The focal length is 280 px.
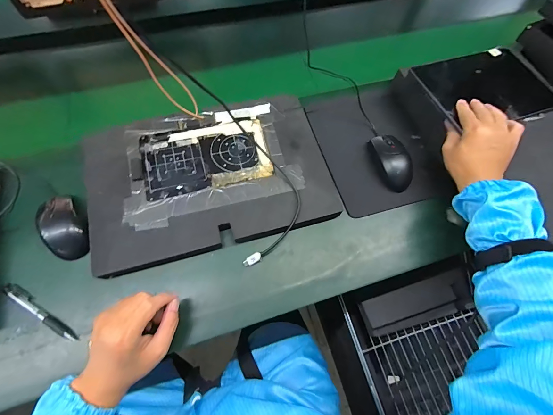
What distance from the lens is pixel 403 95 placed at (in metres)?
0.579

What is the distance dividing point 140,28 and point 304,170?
51.9 centimetres

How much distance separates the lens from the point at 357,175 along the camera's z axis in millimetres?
523

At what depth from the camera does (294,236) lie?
462 mm

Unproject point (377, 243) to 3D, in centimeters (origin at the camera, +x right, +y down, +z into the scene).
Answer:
(16.8, 5.9, 46.5)

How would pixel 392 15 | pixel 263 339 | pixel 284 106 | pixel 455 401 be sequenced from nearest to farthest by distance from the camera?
pixel 455 401 < pixel 284 106 < pixel 263 339 < pixel 392 15

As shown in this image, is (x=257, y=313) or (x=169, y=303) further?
(x=257, y=313)

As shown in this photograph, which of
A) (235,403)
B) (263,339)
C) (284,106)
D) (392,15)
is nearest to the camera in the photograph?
(235,403)

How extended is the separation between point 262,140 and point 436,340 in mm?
536

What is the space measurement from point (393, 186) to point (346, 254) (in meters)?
0.153

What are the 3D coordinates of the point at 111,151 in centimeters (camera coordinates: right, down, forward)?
(-27.1, -9.2, 45.9)

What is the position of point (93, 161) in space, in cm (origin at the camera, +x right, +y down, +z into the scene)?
(-29.3, -7.3, 44.8)

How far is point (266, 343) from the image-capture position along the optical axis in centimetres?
60.4

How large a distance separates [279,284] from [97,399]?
0.256 meters

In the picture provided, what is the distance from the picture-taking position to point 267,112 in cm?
51.9

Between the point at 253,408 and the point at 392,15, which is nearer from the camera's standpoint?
the point at 253,408

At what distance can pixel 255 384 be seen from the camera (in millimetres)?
453

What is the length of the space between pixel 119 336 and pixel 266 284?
0.659 feet

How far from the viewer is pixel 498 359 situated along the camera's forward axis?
0.914ft

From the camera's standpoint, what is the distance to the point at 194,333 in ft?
1.320

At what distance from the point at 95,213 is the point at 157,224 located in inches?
3.64

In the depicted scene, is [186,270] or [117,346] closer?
[117,346]

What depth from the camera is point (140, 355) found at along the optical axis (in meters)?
0.323
